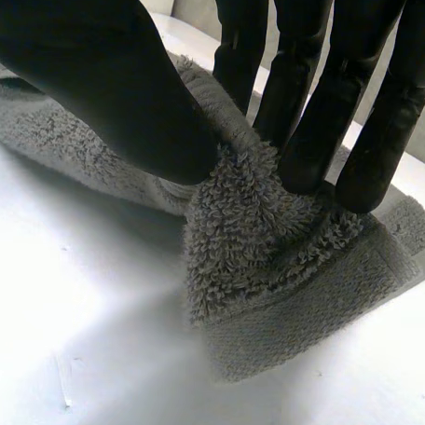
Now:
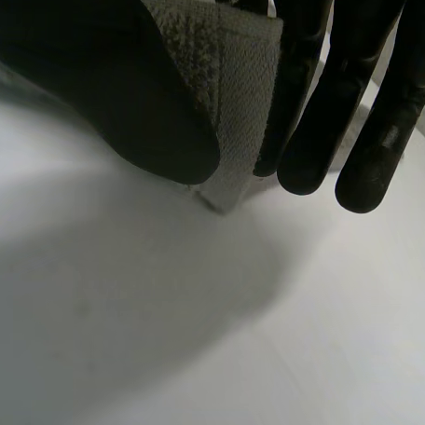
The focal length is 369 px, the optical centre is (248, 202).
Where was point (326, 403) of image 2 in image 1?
out of view
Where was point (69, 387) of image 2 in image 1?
out of view
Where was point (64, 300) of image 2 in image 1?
out of view
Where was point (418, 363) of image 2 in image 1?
out of view
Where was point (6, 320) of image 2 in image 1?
out of view
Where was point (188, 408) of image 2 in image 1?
out of view
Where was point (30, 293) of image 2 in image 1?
out of view
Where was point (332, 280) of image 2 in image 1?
out of view
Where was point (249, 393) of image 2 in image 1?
out of view
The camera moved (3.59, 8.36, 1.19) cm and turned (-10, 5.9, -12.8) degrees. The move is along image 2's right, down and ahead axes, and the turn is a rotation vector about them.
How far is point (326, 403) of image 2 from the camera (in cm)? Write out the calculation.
Same point in image 1: out of view, so can't triangulate
Estimated depth ≈ 14.3 cm
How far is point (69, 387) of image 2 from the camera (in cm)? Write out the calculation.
Same point in image 1: out of view, so can't triangulate
Estimated depth ≈ 9.8 cm
